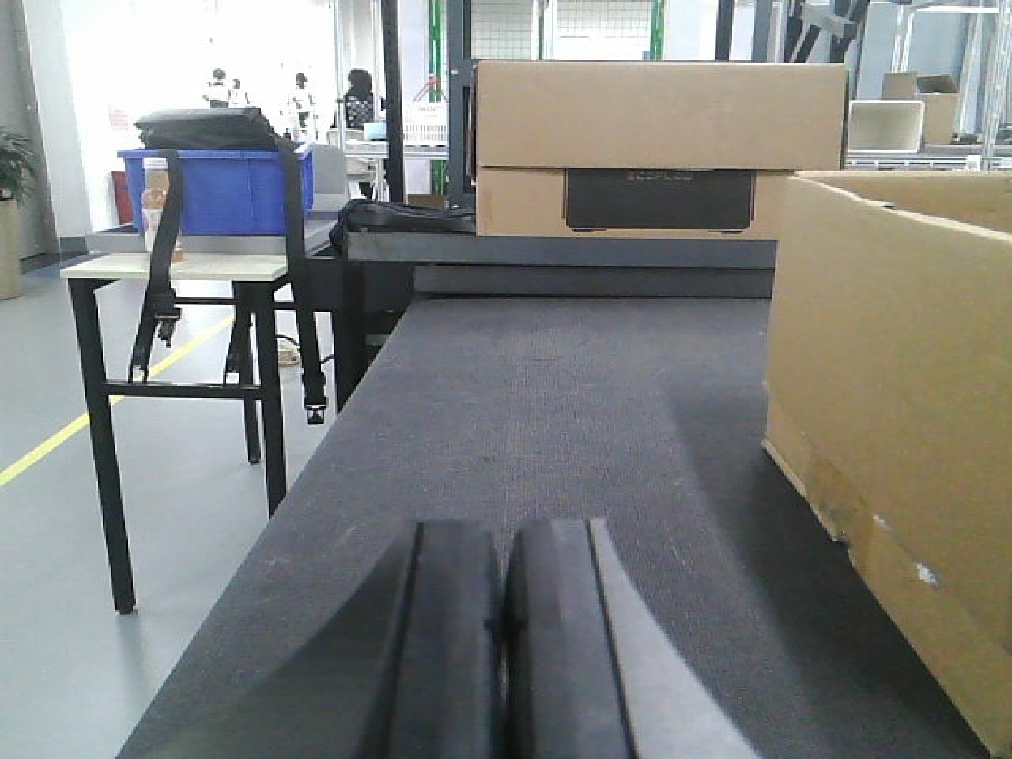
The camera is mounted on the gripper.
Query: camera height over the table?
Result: Approximately 244 mm
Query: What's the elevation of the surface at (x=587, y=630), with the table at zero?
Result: Approximately 193 mm
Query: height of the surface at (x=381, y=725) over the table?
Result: Approximately 195 mm
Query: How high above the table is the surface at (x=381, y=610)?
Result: Approximately 193 mm
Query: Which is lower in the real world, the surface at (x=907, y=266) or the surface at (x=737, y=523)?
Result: The surface at (x=737, y=523)
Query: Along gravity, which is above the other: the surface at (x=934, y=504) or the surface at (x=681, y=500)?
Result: The surface at (x=934, y=504)
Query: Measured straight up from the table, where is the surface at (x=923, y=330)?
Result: Approximately 148 mm
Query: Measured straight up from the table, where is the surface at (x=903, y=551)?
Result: Approximately 42 mm
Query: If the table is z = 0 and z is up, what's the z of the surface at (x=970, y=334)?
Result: Approximately 157 mm
